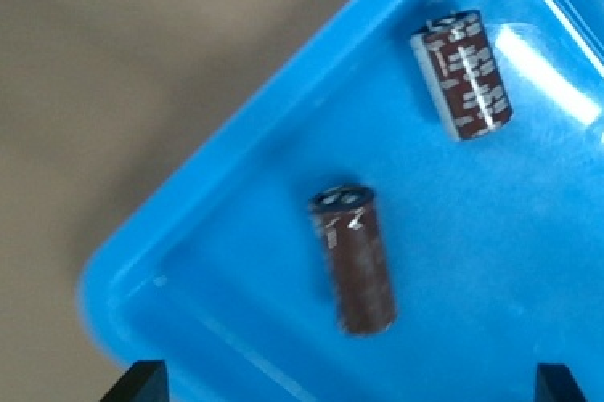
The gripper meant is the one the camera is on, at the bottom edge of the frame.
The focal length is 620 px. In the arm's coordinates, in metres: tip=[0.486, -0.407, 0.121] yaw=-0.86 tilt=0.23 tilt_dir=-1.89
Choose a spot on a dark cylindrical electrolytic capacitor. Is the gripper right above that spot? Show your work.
Dark cylindrical electrolytic capacitor: pixel (344, 214)
Spot straight below the gripper: (336, 243)
Gap right in the image ≈ 0.003 m
Gap up in the image ≈ 0.013 m
Image right, in the arm's axes = (cos(yaw), sin(yaw)) = (cos(-0.86), sin(-0.86)) = (0.652, -0.758)
Image up, in the arm's axes = (-sin(yaw), cos(yaw)) = (0.758, 0.652)
Move = gap right × image right + gap up × image up = 0.003 × (0.652, -0.758) + 0.013 × (0.758, 0.652) = (0.012, 0.006) m
New position = tip + move = (0.486, -0.407) + (0.012, 0.006) = (0.498, -0.401) m
Length of the move = √(0.012² + 0.006²) = 0.013 m
Lined up (within 0.02 m)? 0.013 < 0.02, so yes
